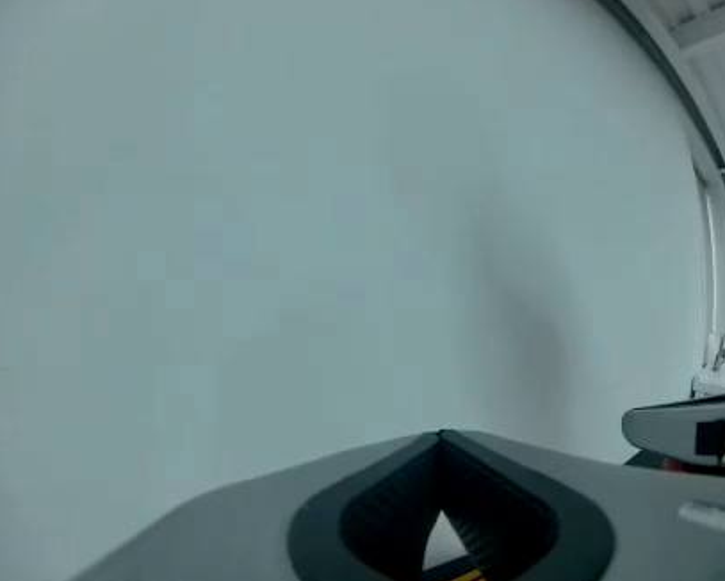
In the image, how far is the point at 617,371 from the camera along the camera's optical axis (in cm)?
46.8

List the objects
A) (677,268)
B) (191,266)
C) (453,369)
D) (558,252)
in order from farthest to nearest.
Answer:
(677,268), (558,252), (453,369), (191,266)

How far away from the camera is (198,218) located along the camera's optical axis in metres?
0.309

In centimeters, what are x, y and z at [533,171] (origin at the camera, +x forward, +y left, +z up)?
(42.1, -31.2, 23.3)

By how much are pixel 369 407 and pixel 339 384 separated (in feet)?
0.173

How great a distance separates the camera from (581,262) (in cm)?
44.3

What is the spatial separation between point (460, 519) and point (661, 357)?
1068 millimetres

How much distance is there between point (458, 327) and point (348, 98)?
0.371m

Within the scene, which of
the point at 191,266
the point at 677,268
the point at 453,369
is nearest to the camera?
the point at 191,266

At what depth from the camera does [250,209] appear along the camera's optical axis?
0.322 meters

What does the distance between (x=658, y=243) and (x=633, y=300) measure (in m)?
0.308

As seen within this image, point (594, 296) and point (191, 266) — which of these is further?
point (594, 296)

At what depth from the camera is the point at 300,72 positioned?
33.8 cm

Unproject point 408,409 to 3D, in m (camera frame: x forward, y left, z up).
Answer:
(0.353, -0.060, -0.167)

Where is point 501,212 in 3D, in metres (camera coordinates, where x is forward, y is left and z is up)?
(0.400, -0.226, 0.134)

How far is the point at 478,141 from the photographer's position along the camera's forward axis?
39.6 centimetres

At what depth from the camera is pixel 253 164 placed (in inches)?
12.77

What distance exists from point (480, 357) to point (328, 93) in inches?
17.81

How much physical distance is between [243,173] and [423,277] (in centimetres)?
26.8

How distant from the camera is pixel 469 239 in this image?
15.09 inches

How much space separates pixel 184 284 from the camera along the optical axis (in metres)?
0.303

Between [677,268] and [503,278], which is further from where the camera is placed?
[677,268]
